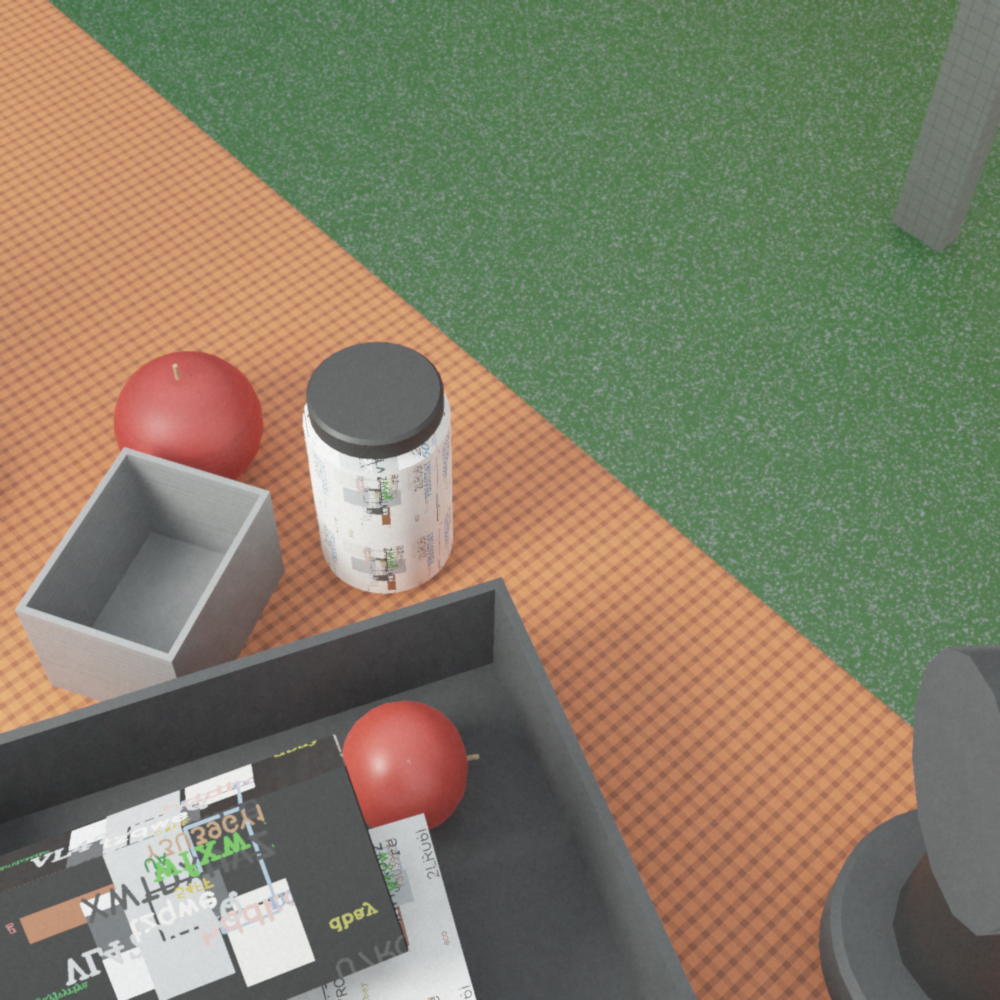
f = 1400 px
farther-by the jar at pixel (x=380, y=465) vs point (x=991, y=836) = 212 mm.
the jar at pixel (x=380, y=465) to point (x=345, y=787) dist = 186 mm.
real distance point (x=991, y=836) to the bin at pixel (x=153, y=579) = 478 mm.
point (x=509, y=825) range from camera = 696 mm.
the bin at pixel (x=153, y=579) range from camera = 780 mm.
